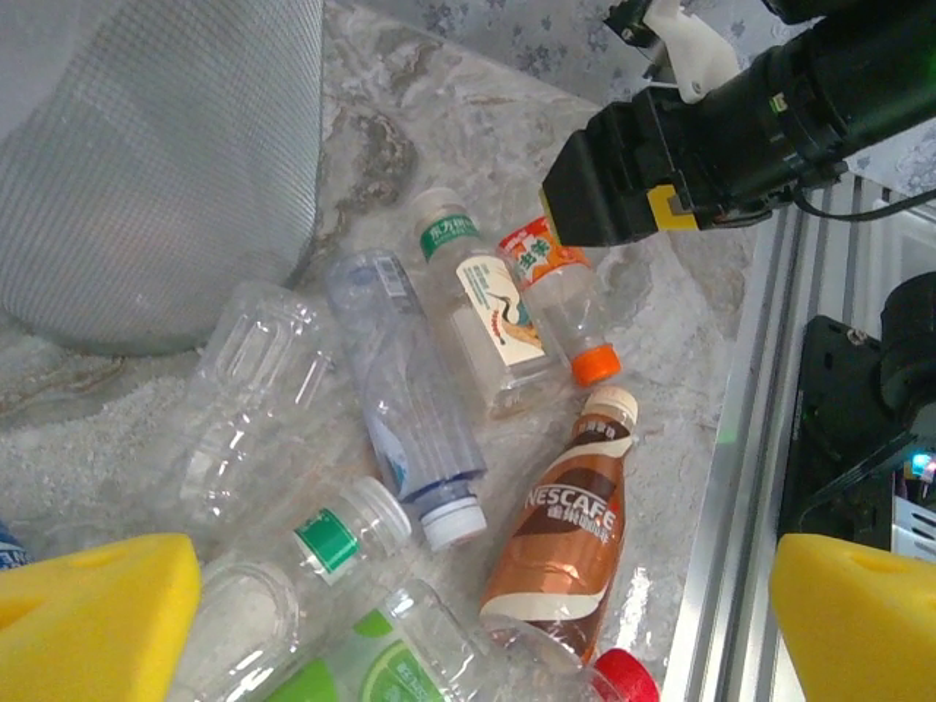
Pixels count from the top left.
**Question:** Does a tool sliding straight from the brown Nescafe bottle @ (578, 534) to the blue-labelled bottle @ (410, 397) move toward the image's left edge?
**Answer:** yes

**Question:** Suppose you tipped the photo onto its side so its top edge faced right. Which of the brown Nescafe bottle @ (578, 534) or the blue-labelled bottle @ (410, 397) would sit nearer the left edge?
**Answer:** the brown Nescafe bottle

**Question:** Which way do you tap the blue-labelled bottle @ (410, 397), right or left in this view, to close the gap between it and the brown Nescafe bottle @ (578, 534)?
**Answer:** right

